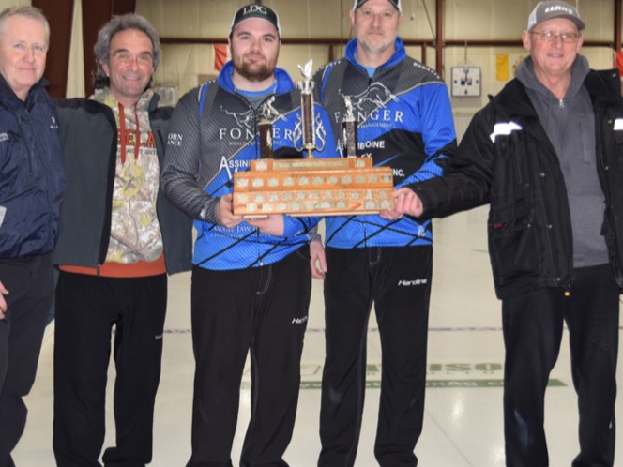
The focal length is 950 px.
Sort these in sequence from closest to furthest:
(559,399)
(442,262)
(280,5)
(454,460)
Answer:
(454,460) < (559,399) < (442,262) < (280,5)

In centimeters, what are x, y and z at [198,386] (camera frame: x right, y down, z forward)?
(-41, 55, 338)

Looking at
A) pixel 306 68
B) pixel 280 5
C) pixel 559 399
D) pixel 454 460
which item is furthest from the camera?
pixel 280 5

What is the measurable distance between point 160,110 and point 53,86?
9872 millimetres

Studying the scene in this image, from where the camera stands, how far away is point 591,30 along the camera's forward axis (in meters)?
28.7

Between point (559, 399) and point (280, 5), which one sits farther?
point (280, 5)

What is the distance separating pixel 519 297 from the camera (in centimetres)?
328

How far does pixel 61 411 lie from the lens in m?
3.41

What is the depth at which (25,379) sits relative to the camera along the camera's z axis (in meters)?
3.21

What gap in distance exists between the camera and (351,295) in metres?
3.45

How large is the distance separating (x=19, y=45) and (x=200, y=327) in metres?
1.13

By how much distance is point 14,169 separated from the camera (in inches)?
117

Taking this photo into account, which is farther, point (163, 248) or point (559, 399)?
point (559, 399)

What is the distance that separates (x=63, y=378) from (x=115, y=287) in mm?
390

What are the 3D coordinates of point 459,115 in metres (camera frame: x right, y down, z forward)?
(4.41, -3.51, 28.64)

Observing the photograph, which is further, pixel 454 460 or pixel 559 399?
pixel 559 399

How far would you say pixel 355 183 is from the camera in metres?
3.09

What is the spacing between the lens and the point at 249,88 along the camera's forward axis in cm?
331

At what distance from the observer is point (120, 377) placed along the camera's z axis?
3.49m

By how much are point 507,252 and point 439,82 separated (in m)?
0.66

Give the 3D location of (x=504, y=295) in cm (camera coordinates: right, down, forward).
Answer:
(67, 22, 331)

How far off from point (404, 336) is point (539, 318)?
49 centimetres

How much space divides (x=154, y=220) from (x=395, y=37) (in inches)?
43.6
